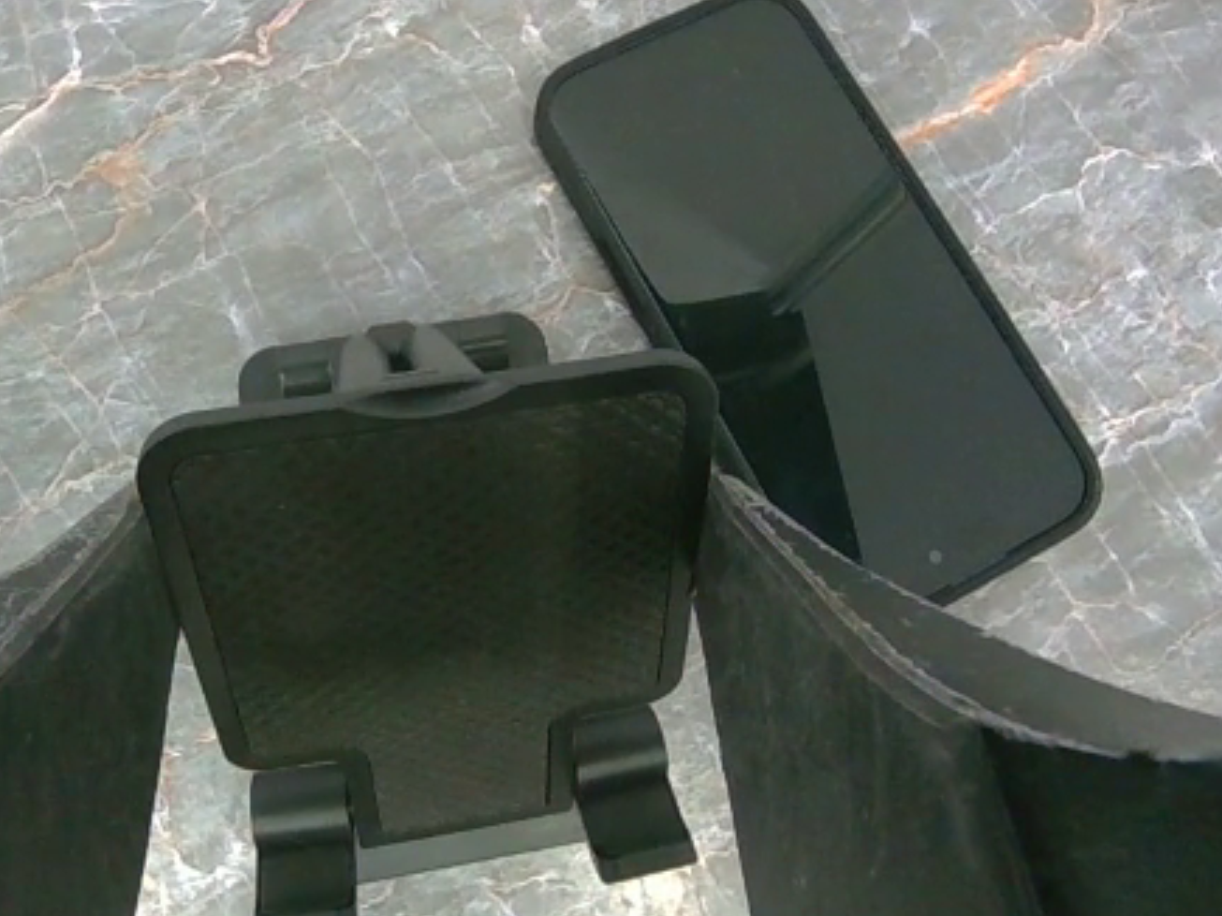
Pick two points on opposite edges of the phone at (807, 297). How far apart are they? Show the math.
Physical size: about 14.9 cm
Endpoints: (640, 32), (984, 578)
Size in pixels = sqrt((984 - 640)^2 + (578 - 32)^2) = 645 px
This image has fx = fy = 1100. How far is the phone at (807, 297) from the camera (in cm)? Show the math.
Distance from the camera = focal length * physical size / size in pixels = 1100 * 14.9 / 645 = 25.4 cm
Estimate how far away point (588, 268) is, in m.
0.267
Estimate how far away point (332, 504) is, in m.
0.132
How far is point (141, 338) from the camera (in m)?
0.261
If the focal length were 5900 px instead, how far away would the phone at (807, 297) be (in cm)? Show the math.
Distance from the camera = focal length * physical size / size in pixels = 5900 * 14.9 / 645 = 136.3 cm
